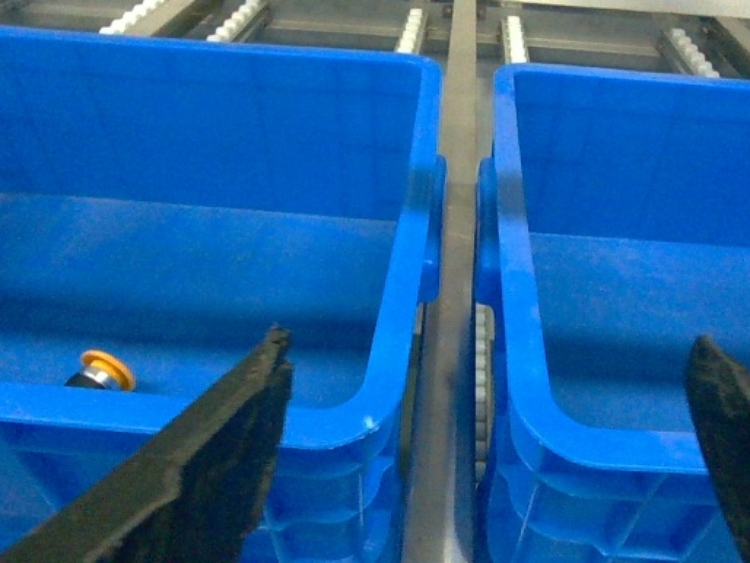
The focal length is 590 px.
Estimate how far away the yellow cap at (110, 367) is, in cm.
37.4
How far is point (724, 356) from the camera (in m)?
0.092
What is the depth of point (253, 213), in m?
0.530
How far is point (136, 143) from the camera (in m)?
0.497
